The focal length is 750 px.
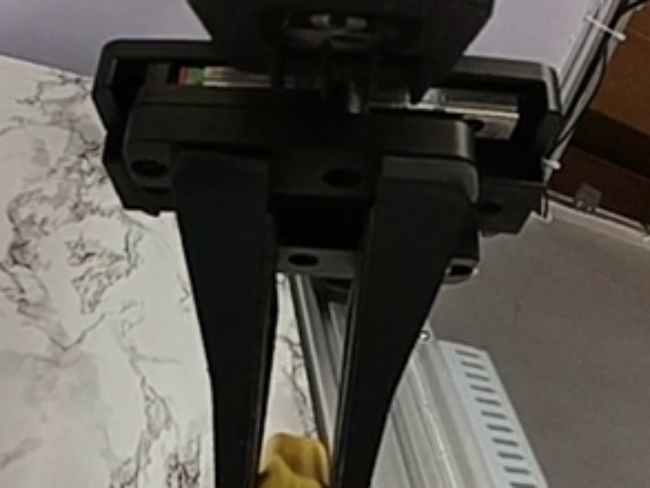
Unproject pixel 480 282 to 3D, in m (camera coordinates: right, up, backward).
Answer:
(0.118, -0.029, -0.561)

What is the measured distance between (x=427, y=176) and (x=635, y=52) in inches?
85.63

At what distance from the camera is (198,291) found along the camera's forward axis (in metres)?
0.14

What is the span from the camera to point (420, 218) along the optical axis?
14.1 centimetres

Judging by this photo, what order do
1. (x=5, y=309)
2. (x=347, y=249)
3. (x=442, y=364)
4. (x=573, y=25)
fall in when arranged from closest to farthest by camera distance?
(x=347, y=249) < (x=5, y=309) < (x=442, y=364) < (x=573, y=25)

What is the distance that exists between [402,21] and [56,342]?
0.30 metres

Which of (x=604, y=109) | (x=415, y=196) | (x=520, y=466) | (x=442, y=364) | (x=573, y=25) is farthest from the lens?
(x=604, y=109)

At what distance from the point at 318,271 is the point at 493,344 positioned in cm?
32.3

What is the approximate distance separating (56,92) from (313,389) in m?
0.35

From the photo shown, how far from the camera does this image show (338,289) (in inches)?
18.26

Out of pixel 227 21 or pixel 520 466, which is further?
pixel 520 466

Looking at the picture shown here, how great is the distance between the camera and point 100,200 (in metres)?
0.46

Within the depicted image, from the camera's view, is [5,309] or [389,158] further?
[5,309]

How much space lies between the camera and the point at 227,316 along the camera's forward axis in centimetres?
14.1

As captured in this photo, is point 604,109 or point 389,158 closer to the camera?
point 389,158

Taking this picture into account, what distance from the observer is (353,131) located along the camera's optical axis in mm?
146

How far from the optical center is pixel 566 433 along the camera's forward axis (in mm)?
433

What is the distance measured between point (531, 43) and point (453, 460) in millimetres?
493

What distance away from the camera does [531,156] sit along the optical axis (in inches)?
6.45

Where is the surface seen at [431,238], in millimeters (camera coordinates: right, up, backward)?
(20, 1, -141)

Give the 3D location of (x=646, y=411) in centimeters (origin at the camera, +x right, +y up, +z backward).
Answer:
(22.8, -11.7, -48.9)

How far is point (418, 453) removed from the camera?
368 mm

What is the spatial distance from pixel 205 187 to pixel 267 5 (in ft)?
0.20
